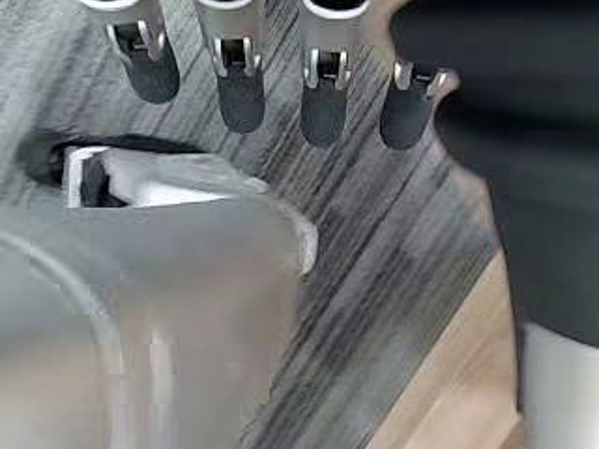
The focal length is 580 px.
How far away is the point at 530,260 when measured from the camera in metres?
0.06

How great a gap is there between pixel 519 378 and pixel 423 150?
0.60 metres

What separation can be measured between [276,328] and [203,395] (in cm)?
6.9

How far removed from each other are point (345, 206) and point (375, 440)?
0.29 m

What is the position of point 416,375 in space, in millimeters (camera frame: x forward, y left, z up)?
(691, -141, -182)

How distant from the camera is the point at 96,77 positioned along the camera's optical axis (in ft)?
1.88

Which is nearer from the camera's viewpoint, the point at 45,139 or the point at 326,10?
the point at 326,10

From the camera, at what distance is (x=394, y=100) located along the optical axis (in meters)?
0.16

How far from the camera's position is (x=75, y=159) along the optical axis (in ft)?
1.60

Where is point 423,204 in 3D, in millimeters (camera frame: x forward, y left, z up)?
(671, -141, 20)

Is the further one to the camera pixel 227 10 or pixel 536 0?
pixel 227 10

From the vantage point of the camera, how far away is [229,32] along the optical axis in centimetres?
15.7

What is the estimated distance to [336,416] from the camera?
2.264 feet

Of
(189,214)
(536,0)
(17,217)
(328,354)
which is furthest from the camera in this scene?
(328,354)

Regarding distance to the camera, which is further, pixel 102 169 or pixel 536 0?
pixel 102 169

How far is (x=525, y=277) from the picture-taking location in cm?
6.5

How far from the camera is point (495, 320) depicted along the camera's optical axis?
64.3 cm

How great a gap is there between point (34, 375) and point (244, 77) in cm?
10.7

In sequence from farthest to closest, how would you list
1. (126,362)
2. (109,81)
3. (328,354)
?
(328,354) > (109,81) > (126,362)

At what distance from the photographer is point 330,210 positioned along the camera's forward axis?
2.124 ft

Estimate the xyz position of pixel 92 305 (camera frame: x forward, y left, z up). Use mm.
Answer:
(112, 40, -16)

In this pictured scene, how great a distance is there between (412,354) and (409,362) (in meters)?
0.01

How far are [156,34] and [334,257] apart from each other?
0.51m
